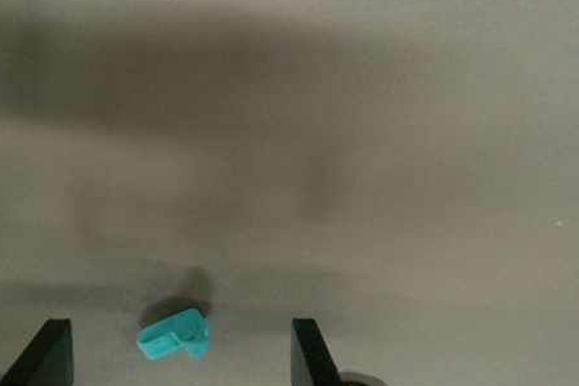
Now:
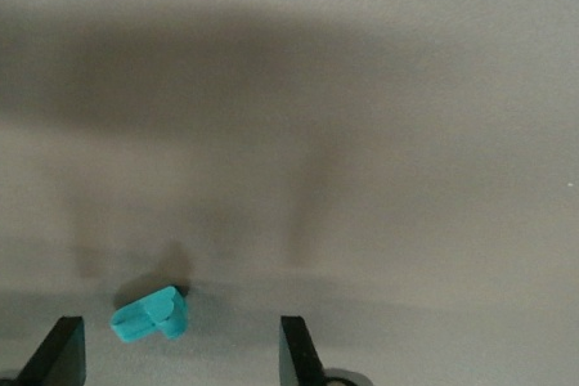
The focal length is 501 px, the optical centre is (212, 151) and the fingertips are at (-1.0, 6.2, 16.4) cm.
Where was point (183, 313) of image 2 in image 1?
[204, 334]
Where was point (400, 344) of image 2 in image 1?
[410, 344]
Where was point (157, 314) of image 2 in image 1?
[181, 334]
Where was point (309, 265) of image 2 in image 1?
[318, 266]
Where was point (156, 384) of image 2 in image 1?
out of view
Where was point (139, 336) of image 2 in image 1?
[163, 354]
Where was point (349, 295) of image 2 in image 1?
[358, 296]
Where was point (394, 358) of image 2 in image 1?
[403, 357]
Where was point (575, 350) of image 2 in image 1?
out of view
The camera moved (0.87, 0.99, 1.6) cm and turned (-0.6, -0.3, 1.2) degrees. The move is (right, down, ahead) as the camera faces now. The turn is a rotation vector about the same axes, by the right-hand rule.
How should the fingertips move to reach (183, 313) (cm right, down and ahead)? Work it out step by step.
Same point in image 1: (204, 334)
Lens distortion: small
Corrected for the turn = (204, 334) rotated by (0.6, 0.3, -1.2) degrees = (210, 328)
Shift in x = 210 - 183 = 27 px
Pixels from centre = 210 - 212 = -2 px
Depth = (focal length * move right - pixels from centre * move ahead) / shift = (501 * 0.87 - (-2) * 1.6) / 27 = (435.87 - (-3.2)) / 27 = 439.07 / 27 = 16.3 cm
Right of the camera = (x - centre x) * depth / focal length = (183 - 212) * 16.3 / 501 = -0.9 cm
Down from the camera = (y - centre y) * depth / focal length = (313 - 151) * 16.3 / 501 = 5.3 cm
Offset = (right, down, depth) - fingertips = (-0.9, 5.3, 16.3) - (-1.0, 6.2, 16.4) = (0.1, -0.9, -0.1) cm
Between the fingers? yes
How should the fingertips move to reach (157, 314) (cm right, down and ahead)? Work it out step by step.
Same point in image 1: (181, 334)
Lens distortion: small
Corrected for the turn = (181, 334) rotated by (0.6, 0.3, -1.2) degrees = (188, 329)
Shift in x = 188 - 157 = 31 px
Pixels from centre = 188 - 212 = -24 px
Depth = (focal length * move right - pixels from centre * move ahead) / shift = (501 * 0.87 - (-24) * 1.6) / 31 = (435.87 - (-38.4)) / 31 = 474.27 / 31 = 15.3 cm
Right of the camera = (x - centre x) * depth / focal length = (157 - 212) * 15.3 / 501 = -1.7 cm
Down from the camera = (y - centre y) * depth / focal length = (314 - 151) * 15.3 / 501 = 5.0 cm
Offset = (right, down, depth) - fingertips = (-1.7, 5.0, 15.3) - (-1.0, 6.2, 16.4) = (-0.7, -1.2, -1.1) cm
Between the fingers? maybe
